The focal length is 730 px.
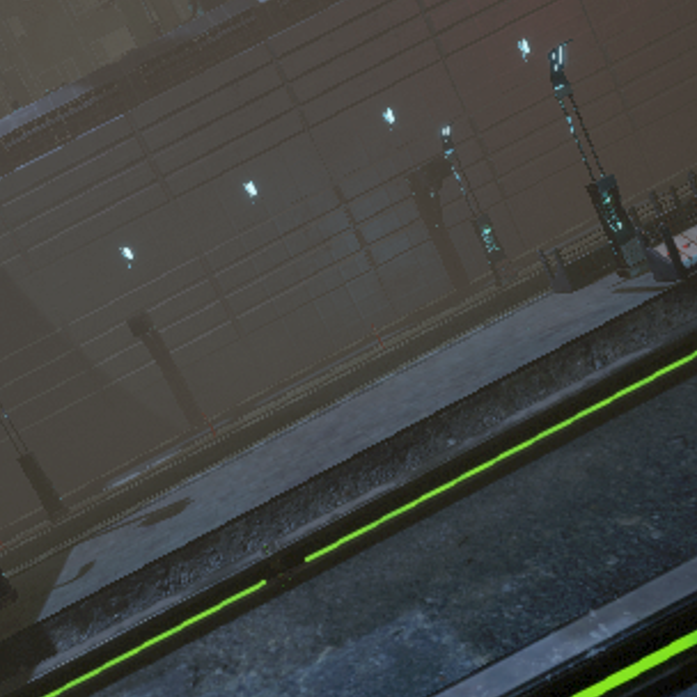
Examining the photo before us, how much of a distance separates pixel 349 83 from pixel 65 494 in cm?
1976

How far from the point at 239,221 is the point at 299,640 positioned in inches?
816

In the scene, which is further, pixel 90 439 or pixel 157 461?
pixel 90 439

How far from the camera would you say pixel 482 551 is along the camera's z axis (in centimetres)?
1153

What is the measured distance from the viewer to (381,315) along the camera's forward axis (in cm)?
3067

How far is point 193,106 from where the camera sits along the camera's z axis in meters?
28.5

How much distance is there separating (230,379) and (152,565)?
1517 centimetres

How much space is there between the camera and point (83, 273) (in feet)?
92.0

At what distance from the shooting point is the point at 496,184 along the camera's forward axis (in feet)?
102

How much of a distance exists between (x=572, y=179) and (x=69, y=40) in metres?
25.7

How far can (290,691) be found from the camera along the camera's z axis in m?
9.99

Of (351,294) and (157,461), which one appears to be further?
(351,294)

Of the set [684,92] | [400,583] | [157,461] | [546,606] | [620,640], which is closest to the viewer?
[620,640]

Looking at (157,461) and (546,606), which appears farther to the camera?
(157,461)

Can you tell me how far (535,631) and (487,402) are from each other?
7.21 meters

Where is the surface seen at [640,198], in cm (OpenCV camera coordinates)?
(1111, -565, 3081)

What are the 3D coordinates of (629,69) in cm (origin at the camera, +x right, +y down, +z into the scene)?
(1093, -1093, 3203)

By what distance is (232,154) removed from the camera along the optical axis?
28855mm

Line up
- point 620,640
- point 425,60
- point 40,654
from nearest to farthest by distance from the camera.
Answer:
point 620,640 → point 40,654 → point 425,60

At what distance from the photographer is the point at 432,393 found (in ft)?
57.0

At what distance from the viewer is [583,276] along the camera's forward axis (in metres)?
20.7

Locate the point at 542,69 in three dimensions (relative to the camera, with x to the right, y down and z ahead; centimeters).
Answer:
(744, -1091, 3149)

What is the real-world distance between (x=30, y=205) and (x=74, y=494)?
11244 mm
